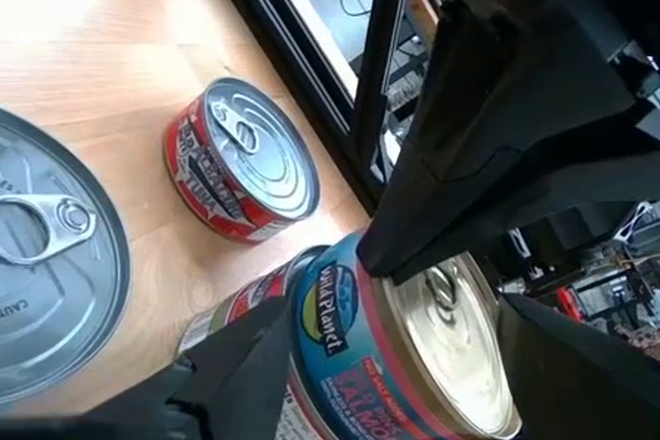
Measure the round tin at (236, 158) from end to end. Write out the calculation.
Real span ≈ 7.6 cm
Opposite edges: (196, 98), (282, 227)
Apparent span = sqrt((282 - 196)^2 + (227 - 98)^2) = 155 px
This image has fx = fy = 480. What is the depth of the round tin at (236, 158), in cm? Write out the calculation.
Depth = focal length * real span / apparent span = 480 * 7.6 / 155 = 23.5 cm
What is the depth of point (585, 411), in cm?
7.2
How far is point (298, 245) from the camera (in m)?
0.302
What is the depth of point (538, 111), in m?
0.101
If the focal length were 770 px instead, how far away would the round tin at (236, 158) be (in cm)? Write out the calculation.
Depth = focal length * real span / apparent span = 770 * 7.6 / 155 = 37.8 cm
